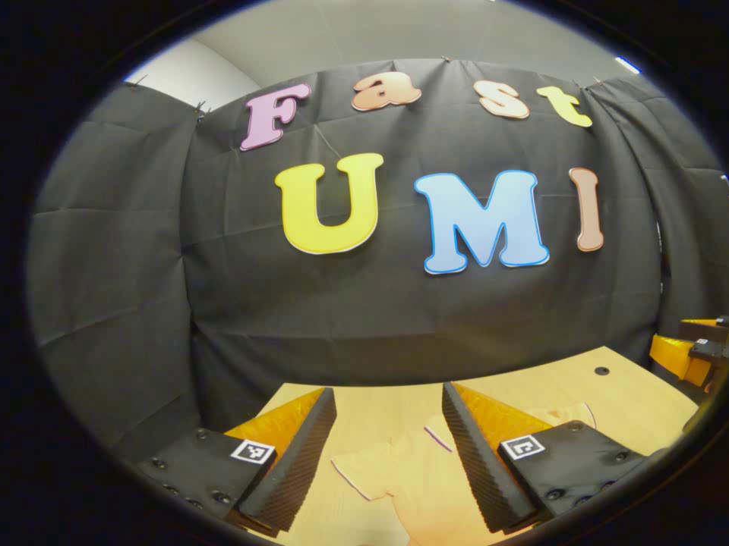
Please tell me the depth of the point at (584, 221) as seen from the camera.
a. 47.7 cm b. 30.7 cm
a.
distance camera the point at (572, 392)
a. 60.2 cm b. 34.5 cm
b.
Please report the distance between the lens and the point at (372, 424).
a. 33.7 cm b. 16.2 cm c. 48.6 cm d. 23.4 cm
c.
